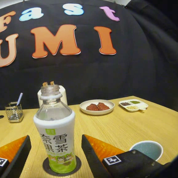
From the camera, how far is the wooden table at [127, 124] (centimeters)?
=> It's about 33.6 centimeters away.
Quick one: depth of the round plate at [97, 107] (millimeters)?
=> About 493 millimeters.
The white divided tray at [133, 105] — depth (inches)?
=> I'd estimate 19.9 inches.
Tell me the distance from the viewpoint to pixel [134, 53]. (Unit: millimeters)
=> 811 millimeters, roughly.
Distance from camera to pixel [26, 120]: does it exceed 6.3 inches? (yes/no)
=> yes
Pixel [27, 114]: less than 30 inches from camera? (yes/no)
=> yes
